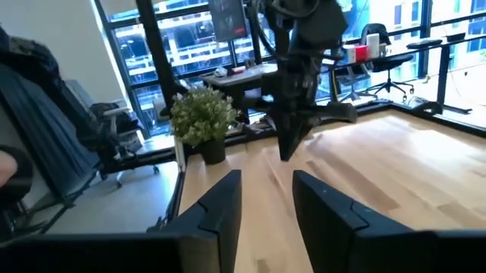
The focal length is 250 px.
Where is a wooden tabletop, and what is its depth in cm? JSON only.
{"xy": [395, 158], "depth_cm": 56.6}
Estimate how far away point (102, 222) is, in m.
2.036
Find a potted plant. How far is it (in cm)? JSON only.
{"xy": [203, 117], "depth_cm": 63.9}
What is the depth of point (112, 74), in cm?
330.2
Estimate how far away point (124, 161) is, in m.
0.806
